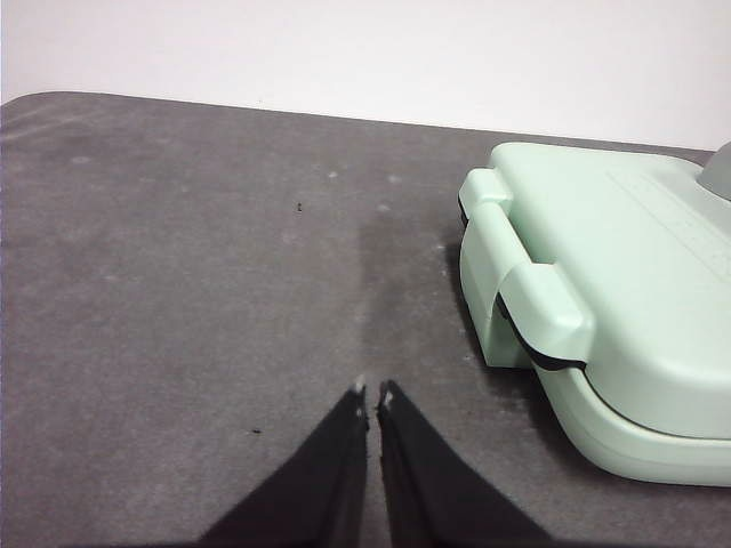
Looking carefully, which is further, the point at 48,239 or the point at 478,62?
the point at 478,62

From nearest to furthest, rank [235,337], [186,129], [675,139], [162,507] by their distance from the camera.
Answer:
[162,507]
[235,337]
[186,129]
[675,139]

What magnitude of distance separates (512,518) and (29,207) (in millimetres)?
447

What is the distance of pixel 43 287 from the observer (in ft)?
1.064

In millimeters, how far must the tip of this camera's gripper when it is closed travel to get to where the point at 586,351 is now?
136

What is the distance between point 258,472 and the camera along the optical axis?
9.20 inches

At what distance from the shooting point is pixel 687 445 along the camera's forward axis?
8.24 inches

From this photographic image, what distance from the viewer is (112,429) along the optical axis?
0.800 feet

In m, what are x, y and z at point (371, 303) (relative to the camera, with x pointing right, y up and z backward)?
(-0.002, -0.019, -0.348)

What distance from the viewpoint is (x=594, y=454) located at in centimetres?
22.8

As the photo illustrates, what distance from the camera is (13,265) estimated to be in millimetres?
339

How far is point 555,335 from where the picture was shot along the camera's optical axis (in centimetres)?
22.6

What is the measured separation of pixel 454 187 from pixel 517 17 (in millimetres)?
269

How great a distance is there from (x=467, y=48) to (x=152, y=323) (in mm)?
530

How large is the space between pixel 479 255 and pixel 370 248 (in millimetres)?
118

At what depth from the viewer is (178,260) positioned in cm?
36.5

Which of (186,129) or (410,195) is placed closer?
(410,195)

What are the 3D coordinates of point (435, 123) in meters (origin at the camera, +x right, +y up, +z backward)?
(0.084, 0.205, -0.706)

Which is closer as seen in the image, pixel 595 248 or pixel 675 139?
pixel 595 248

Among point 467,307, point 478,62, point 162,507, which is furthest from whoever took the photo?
point 478,62

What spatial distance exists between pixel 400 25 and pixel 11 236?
481mm

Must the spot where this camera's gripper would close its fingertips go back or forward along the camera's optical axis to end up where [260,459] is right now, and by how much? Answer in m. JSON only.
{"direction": "forward", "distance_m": 0.116}

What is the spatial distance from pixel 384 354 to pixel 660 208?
0.186 meters

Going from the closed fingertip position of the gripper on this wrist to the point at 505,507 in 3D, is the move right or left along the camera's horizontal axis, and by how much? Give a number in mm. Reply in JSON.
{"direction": "right", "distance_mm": 17}

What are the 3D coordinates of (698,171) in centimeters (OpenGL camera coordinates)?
(23.2, 7.4, -37.3)

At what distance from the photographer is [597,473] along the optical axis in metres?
0.254

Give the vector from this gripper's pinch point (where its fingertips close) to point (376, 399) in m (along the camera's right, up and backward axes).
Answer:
(0.000, -0.037, -0.155)
